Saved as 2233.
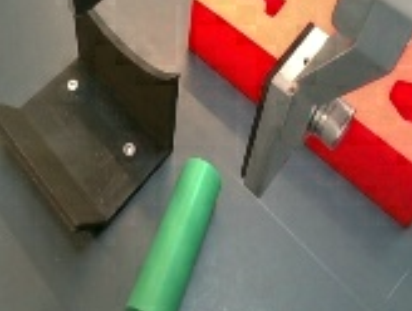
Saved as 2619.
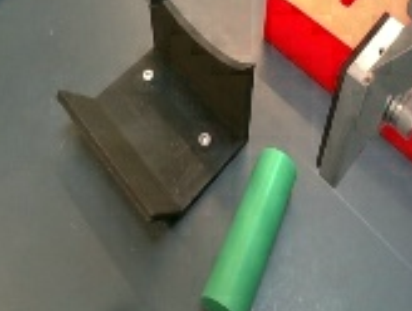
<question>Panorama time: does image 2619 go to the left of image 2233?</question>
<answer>Yes</answer>
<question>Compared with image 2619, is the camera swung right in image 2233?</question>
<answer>Yes</answer>
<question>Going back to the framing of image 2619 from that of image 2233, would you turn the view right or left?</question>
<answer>Left</answer>
